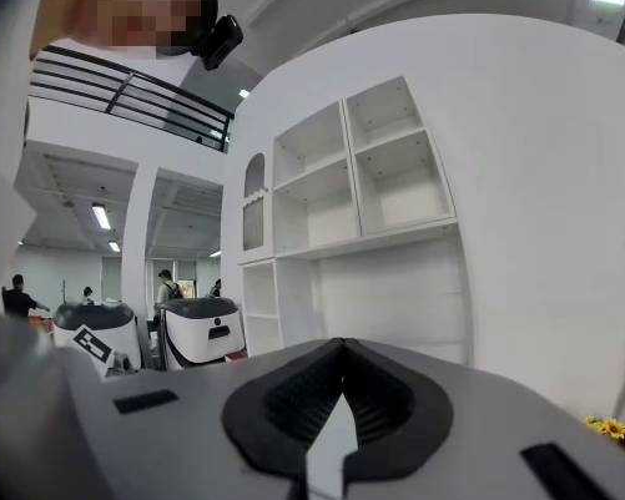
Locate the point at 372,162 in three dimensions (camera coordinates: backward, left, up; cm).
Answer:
(-66.3, -22.4, 34.2)

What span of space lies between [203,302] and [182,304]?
0.147 m

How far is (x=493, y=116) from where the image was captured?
0.456 metres

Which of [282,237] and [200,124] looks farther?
[200,124]

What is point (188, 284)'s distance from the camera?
21.670ft

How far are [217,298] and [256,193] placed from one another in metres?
0.881

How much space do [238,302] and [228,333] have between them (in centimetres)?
35.4

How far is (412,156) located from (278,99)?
5.228ft

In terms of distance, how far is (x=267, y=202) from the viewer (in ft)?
2.830

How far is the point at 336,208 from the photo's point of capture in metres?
0.923

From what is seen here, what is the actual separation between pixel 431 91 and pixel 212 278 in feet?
24.472

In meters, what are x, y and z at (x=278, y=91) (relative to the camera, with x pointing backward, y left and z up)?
(-1.569, 0.394, 1.571)

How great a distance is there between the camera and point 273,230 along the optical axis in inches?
32.75

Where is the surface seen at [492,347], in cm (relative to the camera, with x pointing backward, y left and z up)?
(-44.5, -63.0, -36.2)

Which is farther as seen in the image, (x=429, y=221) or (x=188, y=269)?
(x=188, y=269)

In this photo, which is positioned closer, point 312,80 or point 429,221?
point 429,221

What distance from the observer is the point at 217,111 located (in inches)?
91.44

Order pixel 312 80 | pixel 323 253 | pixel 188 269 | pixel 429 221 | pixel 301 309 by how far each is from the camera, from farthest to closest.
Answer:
pixel 188 269
pixel 312 80
pixel 301 309
pixel 323 253
pixel 429 221

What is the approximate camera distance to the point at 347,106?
66.4cm

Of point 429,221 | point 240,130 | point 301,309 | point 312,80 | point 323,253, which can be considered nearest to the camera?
point 429,221

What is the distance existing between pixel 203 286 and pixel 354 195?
24.872ft

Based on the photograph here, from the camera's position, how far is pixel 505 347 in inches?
16.14

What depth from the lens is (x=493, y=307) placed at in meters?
0.462
